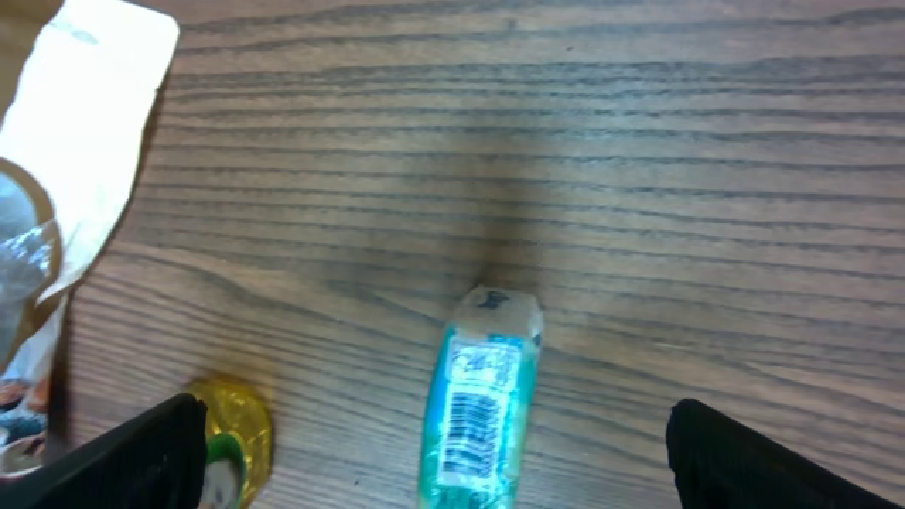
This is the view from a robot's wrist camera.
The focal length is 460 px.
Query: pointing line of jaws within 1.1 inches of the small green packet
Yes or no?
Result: yes
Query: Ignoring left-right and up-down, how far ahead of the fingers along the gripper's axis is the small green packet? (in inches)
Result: 0.9 inches
